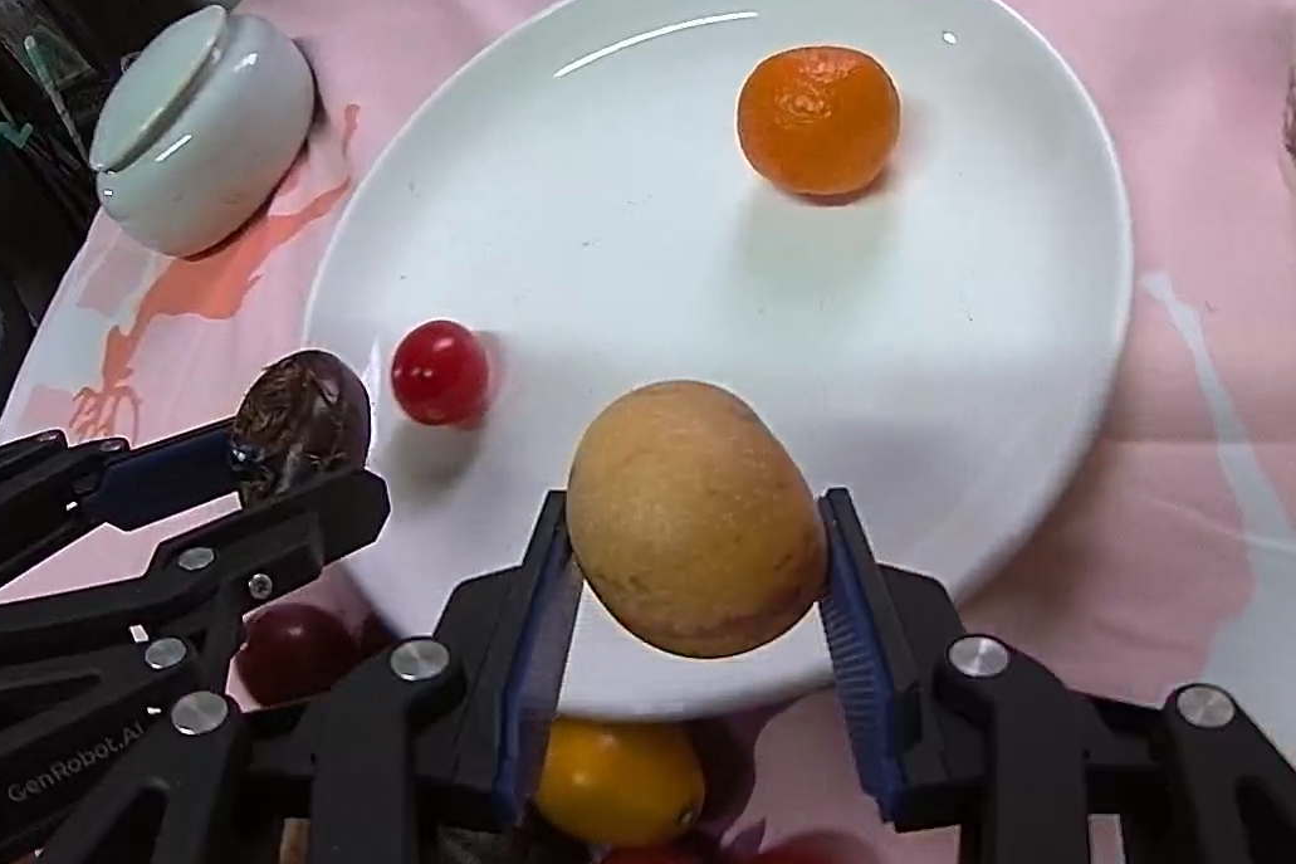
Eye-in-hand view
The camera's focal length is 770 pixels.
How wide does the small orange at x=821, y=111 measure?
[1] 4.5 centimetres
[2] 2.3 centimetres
1
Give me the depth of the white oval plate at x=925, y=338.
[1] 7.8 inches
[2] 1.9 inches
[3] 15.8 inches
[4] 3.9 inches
1
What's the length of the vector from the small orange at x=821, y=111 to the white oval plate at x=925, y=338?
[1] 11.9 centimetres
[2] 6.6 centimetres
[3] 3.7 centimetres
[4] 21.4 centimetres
2
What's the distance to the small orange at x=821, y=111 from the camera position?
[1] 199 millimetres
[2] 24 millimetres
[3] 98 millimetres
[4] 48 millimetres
1
